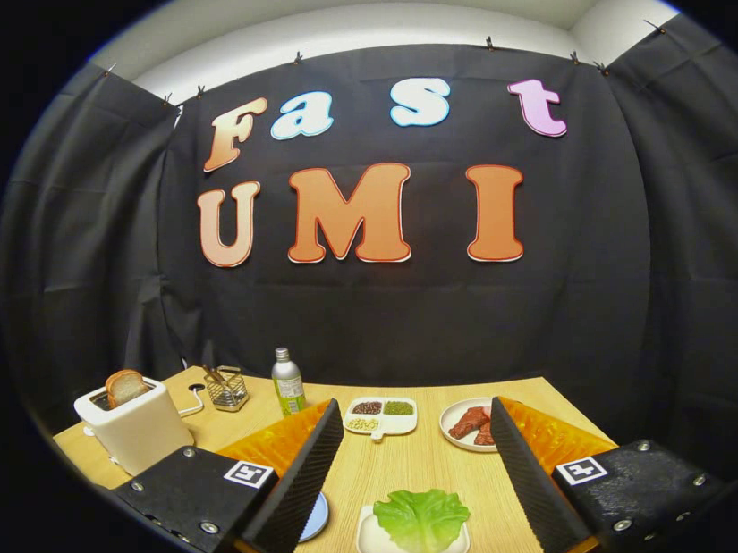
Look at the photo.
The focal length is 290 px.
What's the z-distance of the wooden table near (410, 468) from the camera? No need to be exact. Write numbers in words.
four hundred eight millimetres
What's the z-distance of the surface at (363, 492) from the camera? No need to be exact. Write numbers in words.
three hundred forty-seven millimetres
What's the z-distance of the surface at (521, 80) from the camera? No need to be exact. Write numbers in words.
six hundred seventy-one millimetres
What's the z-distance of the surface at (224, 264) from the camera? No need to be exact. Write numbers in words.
nine hundred seventy-four millimetres
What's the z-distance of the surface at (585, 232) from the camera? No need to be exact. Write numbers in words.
six hundred eighty-nine millimetres
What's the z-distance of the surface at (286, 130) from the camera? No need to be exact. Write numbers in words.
eight hundred sixty-nine millimetres
